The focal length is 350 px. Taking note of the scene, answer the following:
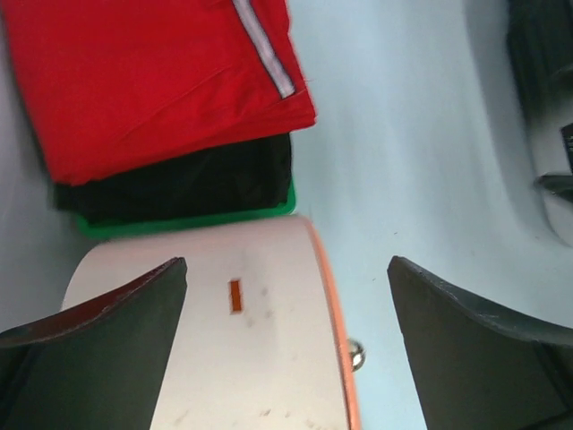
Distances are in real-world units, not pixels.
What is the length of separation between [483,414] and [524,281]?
53.4cm

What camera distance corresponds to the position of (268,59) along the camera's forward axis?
14.28 inches

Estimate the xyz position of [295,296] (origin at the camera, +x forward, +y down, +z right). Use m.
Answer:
(0.230, 0.051, 0.003)

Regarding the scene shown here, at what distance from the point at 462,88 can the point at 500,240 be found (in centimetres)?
24.1

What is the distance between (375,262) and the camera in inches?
19.25

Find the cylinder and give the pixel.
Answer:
[357, 355]

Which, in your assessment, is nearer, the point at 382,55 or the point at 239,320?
the point at 239,320

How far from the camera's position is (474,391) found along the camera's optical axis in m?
0.080

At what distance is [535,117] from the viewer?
0.525 metres

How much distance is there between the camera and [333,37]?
518mm

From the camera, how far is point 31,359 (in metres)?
0.062

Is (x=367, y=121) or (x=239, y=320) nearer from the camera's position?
(x=239, y=320)

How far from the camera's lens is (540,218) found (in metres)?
0.531

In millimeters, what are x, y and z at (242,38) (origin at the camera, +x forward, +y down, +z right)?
(362, -187, -50)

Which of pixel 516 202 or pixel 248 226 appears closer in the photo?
pixel 248 226

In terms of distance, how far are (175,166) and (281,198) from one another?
0.408 ft

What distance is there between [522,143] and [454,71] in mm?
156

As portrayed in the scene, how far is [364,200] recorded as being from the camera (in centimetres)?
49.7
